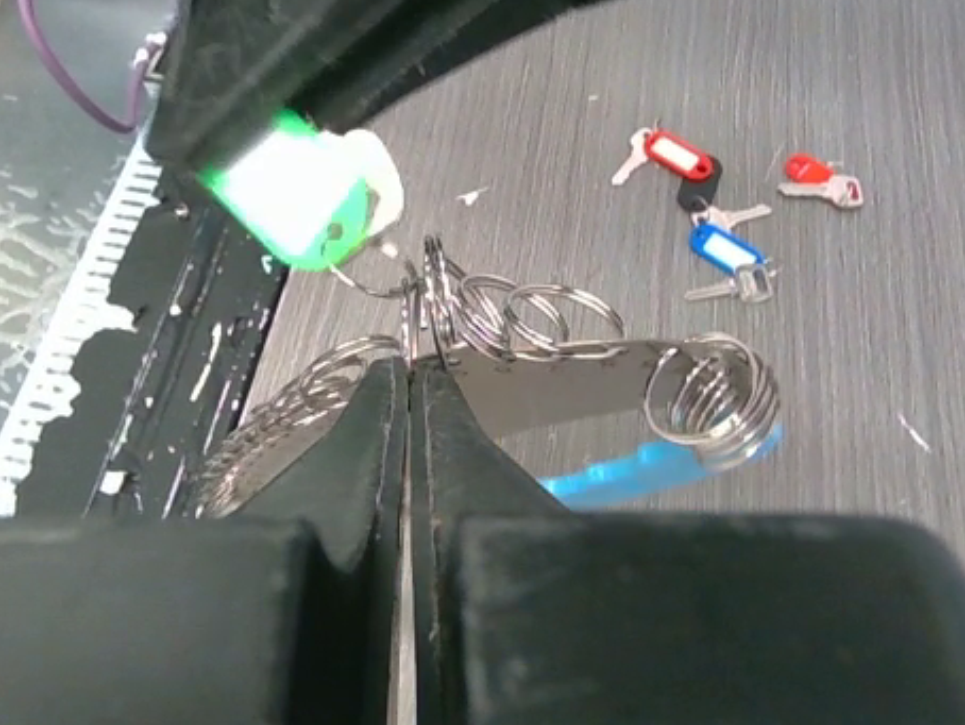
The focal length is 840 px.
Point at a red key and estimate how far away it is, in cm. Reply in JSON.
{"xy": [668, 149], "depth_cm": 55.4}
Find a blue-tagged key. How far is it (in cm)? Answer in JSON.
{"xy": [723, 249], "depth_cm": 51.8}
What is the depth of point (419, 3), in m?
0.160
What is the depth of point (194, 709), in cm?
3.1
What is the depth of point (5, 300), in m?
0.510
